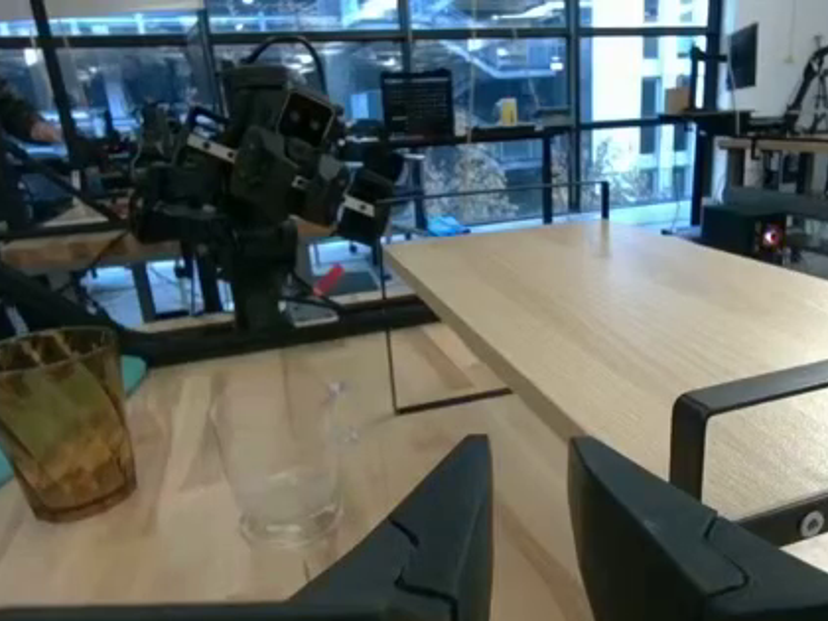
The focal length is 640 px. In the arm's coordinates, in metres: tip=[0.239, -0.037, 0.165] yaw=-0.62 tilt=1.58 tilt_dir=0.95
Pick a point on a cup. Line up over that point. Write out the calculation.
Cup: pixel (42, 377)
Where the gripper would land: below the image
Offset right in the image ≈ -0.284 m
Offset up in the image ≈ 0.262 m
Image right, in the arm's axes = (cos(yaw), sin(yaw)) = (cos(-0.62), sin(-0.62)) = (0.814, -0.581)
Image up, in the arm's axes = (-sin(yaw), cos(yaw)) = (0.581, 0.814)
Move = offset right · image right + offset up · image up = -0.284 · (0.814, -0.581) + 0.262 · (0.581, 0.814) = (-0.079, 0.378) m
Goal = tip + move = (0.239, -0.037) + (-0.079, 0.378) = (0.160, 0.341) m
Length of the move = √((-0.079)² + 0.378²) = 0.386 m
Lined up before the move (within 0.02 m)? 0.386 ≥ 0.02, so no
